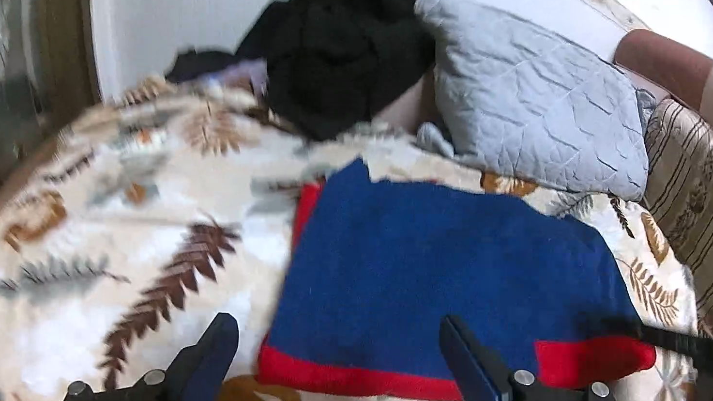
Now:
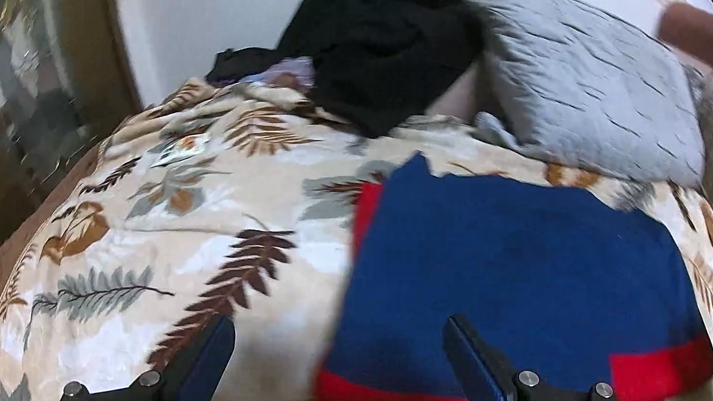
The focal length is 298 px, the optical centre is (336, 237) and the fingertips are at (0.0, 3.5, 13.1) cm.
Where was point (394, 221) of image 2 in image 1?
[331, 217]
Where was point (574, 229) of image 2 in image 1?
[507, 232]
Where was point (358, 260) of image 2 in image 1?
[299, 253]
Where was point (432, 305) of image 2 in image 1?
[370, 293]
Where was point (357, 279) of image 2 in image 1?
[298, 269]
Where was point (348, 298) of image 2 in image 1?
[288, 285]
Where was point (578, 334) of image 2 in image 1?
[504, 322]
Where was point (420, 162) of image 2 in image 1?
[360, 167]
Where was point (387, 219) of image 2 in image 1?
[327, 217]
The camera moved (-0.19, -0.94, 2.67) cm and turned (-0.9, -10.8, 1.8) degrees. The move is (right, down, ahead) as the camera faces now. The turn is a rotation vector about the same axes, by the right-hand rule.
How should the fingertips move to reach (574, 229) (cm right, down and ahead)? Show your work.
Same point in image 1: (507, 232)
Lens distortion: too large to triangulate
Estimated depth ≈ 22.1 cm
Right of the camera ≈ 23.2 cm
Down from the camera ≈ -0.7 cm
Offset = (right, down, depth) - fingertips = (23.2, -0.7, 22.1) - (0.0, 3.5, 13.1) = (23.2, -4.2, 9.0) cm
Would the fingertips close on that exact spot? no
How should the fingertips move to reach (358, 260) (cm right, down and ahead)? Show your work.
Same point in image 1: (299, 253)
Lens distortion: too large to triangulate
Estimated depth ≈ 21.6 cm
Right of the camera = (x - centre x) * depth / focal length = (358 - 336) * 21.6 / 298 = 1.6 cm
Down from the camera = (y - centre y) * depth / focal length = (260 - 237) * 21.6 / 298 = 1.7 cm
Offset = (right, down, depth) - fingertips = (1.6, 1.7, 21.6) - (0.0, 3.5, 13.1) = (1.6, -1.8, 8.5) cm
Would the fingertips close on that exact spot? no
